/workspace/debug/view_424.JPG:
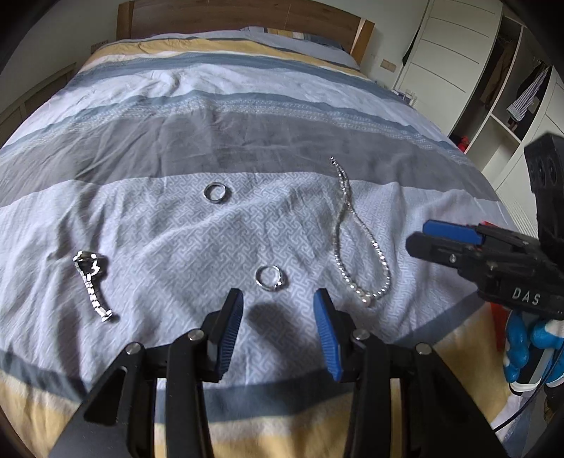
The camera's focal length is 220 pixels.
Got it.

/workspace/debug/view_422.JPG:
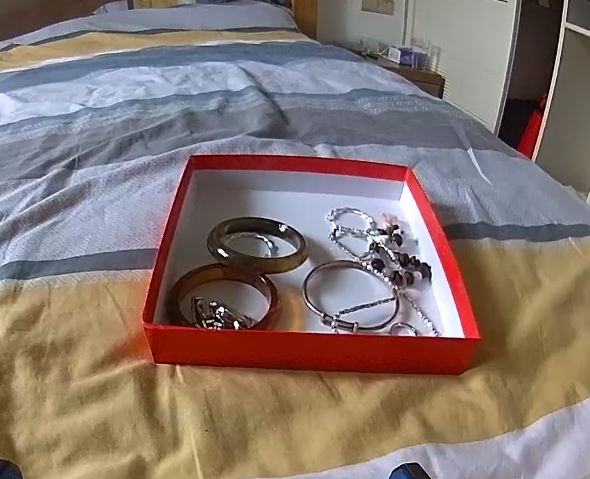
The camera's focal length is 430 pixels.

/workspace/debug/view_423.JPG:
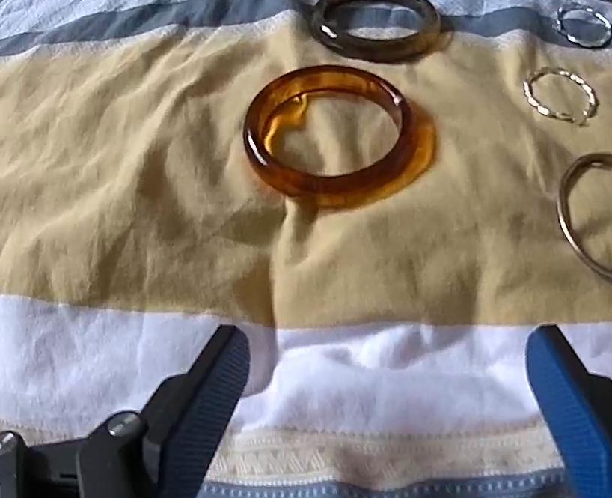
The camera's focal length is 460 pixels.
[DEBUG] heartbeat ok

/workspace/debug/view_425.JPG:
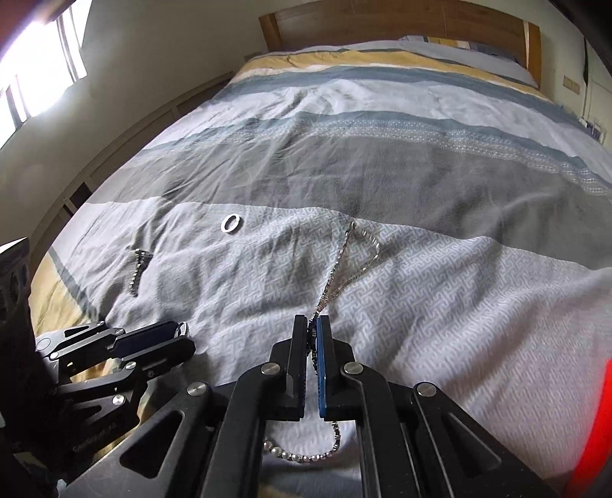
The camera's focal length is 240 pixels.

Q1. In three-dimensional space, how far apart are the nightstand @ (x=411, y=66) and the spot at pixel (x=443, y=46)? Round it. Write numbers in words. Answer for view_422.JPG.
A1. Nineteen centimetres.

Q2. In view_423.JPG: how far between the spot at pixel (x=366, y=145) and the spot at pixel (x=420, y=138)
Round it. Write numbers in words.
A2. Two centimetres.

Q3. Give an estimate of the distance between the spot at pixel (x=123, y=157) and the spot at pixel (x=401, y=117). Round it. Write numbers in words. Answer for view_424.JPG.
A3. Sixty-eight centimetres.

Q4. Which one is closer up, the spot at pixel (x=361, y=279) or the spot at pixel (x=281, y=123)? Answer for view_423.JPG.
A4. The spot at pixel (x=361, y=279).

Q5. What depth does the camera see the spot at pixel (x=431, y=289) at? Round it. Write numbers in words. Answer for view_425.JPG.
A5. Fourteen centimetres.

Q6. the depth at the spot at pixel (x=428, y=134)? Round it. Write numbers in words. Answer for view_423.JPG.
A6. Nineteen centimetres.

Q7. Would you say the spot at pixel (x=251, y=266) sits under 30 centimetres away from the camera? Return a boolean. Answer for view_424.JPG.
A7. True

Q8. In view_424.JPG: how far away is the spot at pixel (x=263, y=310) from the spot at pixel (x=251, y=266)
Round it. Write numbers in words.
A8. Three centimetres.

